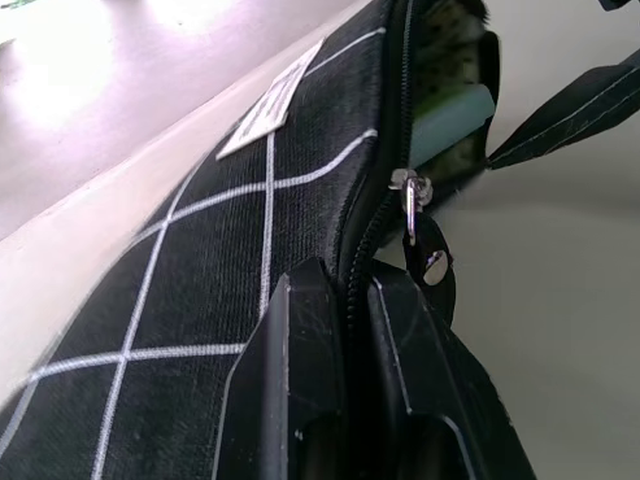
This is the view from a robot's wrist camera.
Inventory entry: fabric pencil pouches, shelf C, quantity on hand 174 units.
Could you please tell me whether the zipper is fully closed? No, the zipper is partly open.
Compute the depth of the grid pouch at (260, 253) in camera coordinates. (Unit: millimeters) 119
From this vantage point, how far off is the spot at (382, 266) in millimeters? 89
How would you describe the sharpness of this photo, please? Somewhat soft and slightly grainy.
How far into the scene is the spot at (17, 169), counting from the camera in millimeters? 242
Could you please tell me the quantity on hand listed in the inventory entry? The quantity on hand is 174 units.
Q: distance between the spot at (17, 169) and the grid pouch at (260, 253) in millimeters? 185
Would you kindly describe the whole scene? A black fabric pouch with a white grid pattern lies on a pale surface, with dark gripper jaws around its zipper edge. The pouch is partly open, showing a patterned lining and a pale green item inside. A white label is on its side, and a dark strap extends to the right.
